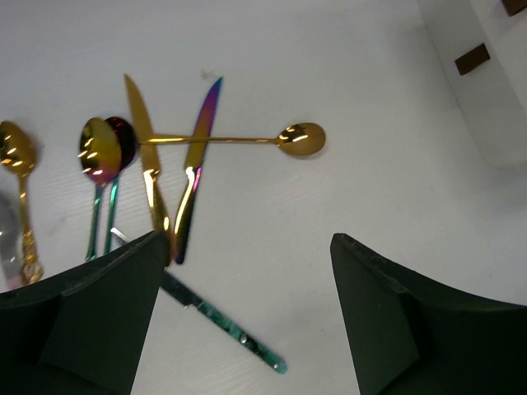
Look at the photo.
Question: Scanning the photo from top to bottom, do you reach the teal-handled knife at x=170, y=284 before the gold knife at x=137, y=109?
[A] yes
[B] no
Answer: B

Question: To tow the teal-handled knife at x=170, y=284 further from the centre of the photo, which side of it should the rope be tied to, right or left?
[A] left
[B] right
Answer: A

